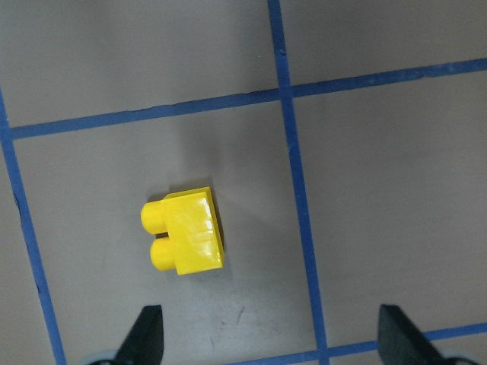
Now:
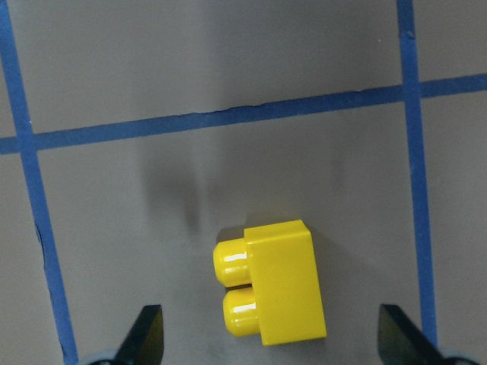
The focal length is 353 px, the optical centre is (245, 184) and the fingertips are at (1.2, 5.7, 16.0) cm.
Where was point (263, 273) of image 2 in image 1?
[175, 224]
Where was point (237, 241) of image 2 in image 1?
[157, 202]
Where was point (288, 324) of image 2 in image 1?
[195, 259]
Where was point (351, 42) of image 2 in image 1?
[238, 57]
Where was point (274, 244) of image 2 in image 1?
[183, 203]
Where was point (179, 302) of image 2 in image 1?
[121, 248]
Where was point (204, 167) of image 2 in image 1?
[135, 150]
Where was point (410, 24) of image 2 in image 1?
[282, 44]
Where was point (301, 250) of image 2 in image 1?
[202, 206]
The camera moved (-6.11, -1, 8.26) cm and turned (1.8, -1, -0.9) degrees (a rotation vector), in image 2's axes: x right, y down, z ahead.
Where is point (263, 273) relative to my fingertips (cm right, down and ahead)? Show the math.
Same point in image 1: (175, 224)
Lens distortion: small
Corrected for the turn = (175, 224) rotated by (-1.8, 1, 0.9) degrees = (180, 234)
Disparity in x = 180 - 263 = -83 px
Pixels from centre = 180 - 245 = -65 px
Depth = (focal length * move right - pixels from centre * move ahead) / disparity = (353 * (-6.11) - (-65) * 8.26) / (-83) = (-2156.83 - (-536.9)) / (-83) = -1619.93 / (-83) = 19.5 cm
Right of the camera = (x - centre x) * depth / focal length = (263 - 245) * 19.5 / 353 = 1.0 cm
Down from the camera = (y - centre y) * depth / focal length = (273 - 184) * 19.5 / 353 = 4.9 cm
Offset = (right, down, depth) - fingertips = (1.0, 4.9, 19.5) - (1.2, 5.7, 16.0) = (-0.2, -0.8, 3.5) cm
Between the fingers? no
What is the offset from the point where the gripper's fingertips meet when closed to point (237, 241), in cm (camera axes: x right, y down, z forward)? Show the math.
Same point in image 1: (157, 202)
Lens distortion: small
Corrected for the turn = (157, 202) rotated by (-1.8, 1, 0.9) degrees = (163, 212)
Disparity in x = 163 - 237 = -74 px
Pixels from centre = 163 - 245 = -82 px
Depth = (focal length * move right - pixels from centre * move ahead) / disparity = (353 * (-6.11) - (-82) * 8.26) / (-74) = (-2156.83 - (-677.32)) / (-74) = -1479.51 / (-74) = 20.0 cm
Right of the camera = (x - centre x) * depth / focal length = (237 - 245) * 20.0 / 353 = -0.5 cm
Down from the camera = (y - centre y) * depth / focal length = (241 - 184) * 20.0 / 353 = 3.2 cm
Offset = (right, down, depth) - fingertips = (-0.5, 3.2, 20.0) - (1.2, 5.7, 16.0) = (-1.7, -2.5, 4.0) cm
Between the fingers? no
